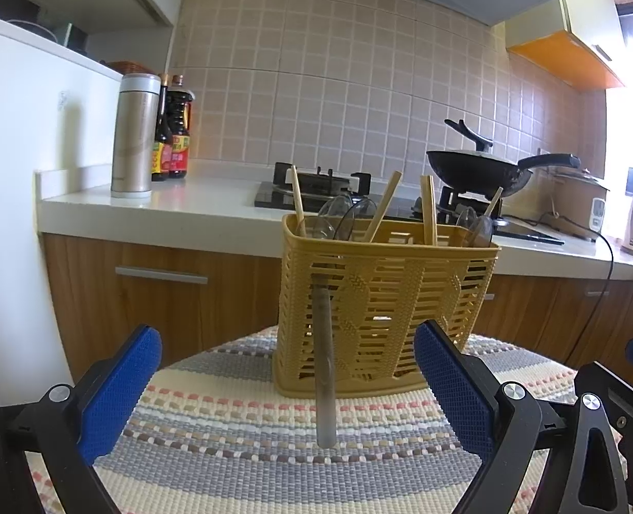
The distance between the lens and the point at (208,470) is 171 mm.
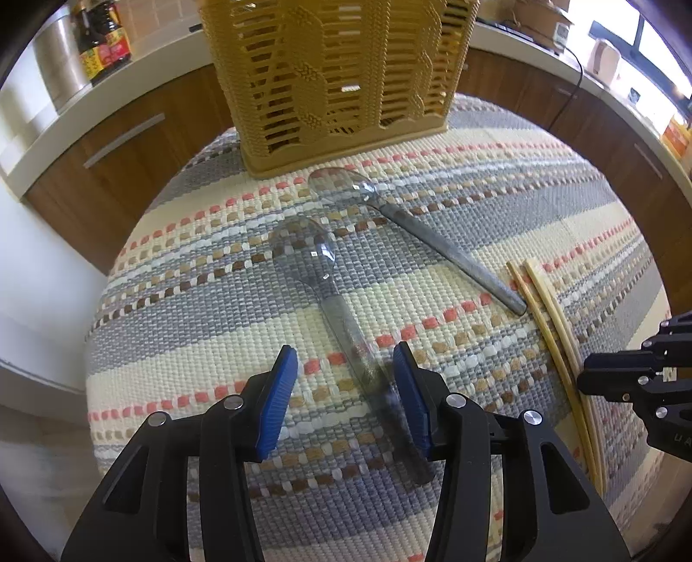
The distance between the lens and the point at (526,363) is 122 mm.
